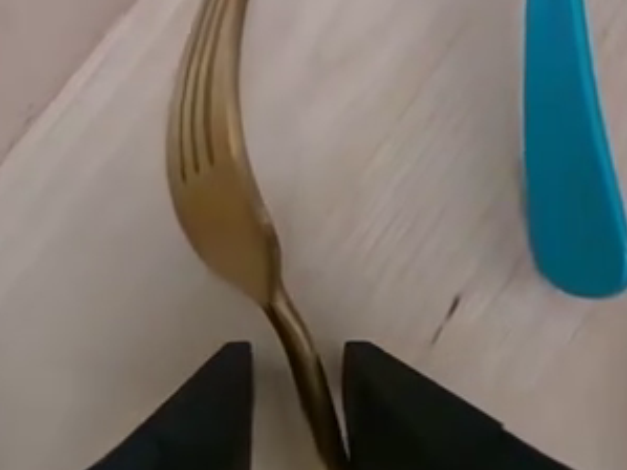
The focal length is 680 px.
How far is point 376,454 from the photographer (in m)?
0.087

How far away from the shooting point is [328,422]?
0.351 ft

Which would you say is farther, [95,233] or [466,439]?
[95,233]

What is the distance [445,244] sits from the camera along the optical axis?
0.375 ft

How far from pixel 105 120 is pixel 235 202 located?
0.080ft

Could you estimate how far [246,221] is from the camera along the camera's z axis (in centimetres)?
10.6

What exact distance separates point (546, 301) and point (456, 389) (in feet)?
0.069

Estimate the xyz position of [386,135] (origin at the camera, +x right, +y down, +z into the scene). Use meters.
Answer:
(0.012, -0.016, 0.114)

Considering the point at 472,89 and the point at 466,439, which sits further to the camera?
the point at 472,89

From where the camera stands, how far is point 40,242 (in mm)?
101

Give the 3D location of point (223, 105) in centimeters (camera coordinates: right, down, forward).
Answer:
(-1.4, -2.0, 10.6)

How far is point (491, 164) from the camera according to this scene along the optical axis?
117 millimetres

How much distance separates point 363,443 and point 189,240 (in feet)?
0.132

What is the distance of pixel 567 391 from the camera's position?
0.116m

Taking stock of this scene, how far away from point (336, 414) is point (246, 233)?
3.2 cm

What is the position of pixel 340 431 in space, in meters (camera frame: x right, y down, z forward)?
(0.004, 0.031, 0.109)

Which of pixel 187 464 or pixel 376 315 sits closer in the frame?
pixel 187 464

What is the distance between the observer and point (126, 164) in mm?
105

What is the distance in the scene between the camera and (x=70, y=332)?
10.1cm

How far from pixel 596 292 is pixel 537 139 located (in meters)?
0.026

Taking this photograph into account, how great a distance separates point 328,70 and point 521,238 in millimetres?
42
